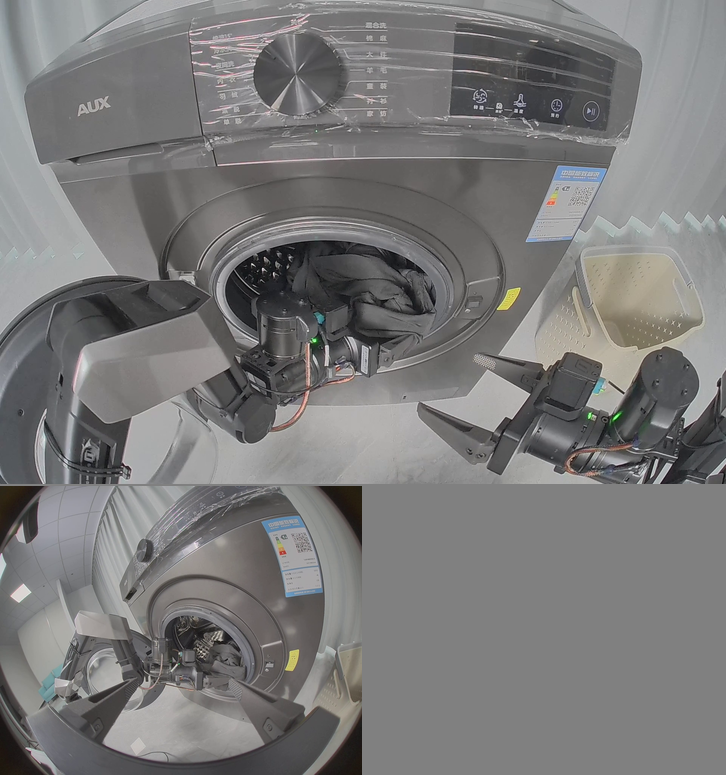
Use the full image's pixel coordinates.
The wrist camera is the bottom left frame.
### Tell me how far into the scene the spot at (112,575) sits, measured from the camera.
Somewhere near 1378 mm.

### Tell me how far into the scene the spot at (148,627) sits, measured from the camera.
Somewhere near 396 mm.

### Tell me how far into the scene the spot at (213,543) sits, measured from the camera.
Somewhere near 114 mm.

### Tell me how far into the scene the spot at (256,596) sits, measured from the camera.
Somewhere near 122 mm.

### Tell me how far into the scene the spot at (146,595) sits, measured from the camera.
Somewhere near 286 mm.

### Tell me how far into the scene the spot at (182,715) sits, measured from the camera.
Somewhere near 517 mm.

